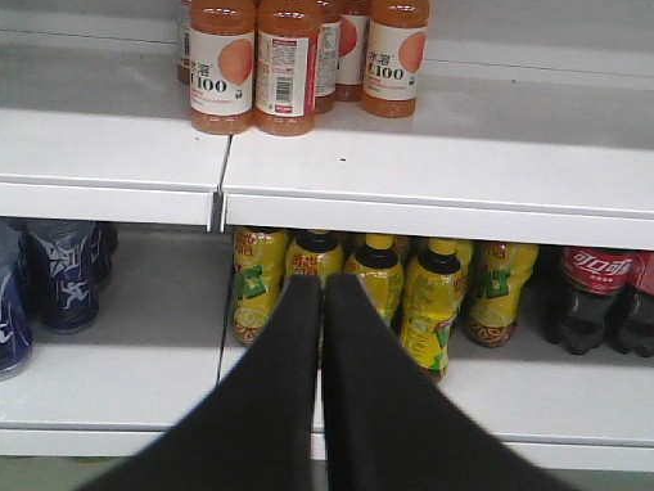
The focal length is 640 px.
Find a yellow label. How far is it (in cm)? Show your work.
Location: (432, 294)
Edge pixels: (403, 310), (452, 321)
Span in pixels = sqrt((452 - 403)^2 + (321 - 310)^2) = 50 px
Real span ≈ 5.4 cm
Depth = focal length * real span / span in pixels = 640 * 5.4 / 50 = 69.1 cm
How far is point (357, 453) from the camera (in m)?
0.065
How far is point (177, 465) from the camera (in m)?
0.061
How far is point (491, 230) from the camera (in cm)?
57.2
